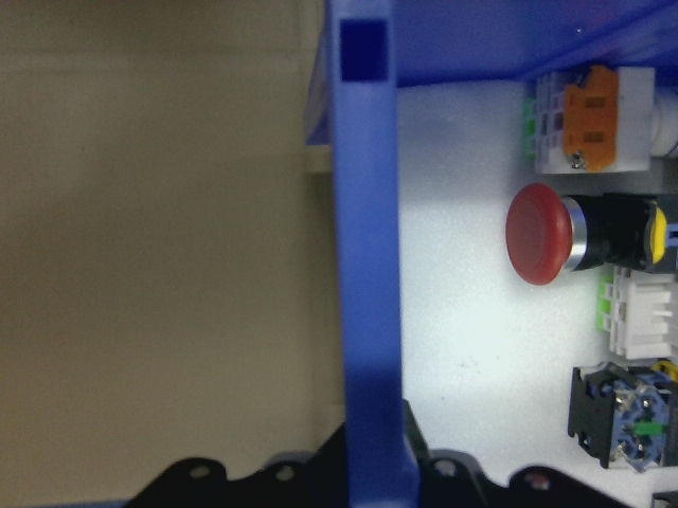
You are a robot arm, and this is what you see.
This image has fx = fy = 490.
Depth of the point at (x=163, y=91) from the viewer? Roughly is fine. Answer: around 25 cm
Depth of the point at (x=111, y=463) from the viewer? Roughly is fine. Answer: around 28 cm
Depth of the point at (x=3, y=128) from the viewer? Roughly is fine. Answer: around 25 cm
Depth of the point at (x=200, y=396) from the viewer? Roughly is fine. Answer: around 28 cm
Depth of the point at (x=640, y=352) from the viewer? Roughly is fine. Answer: around 27 cm
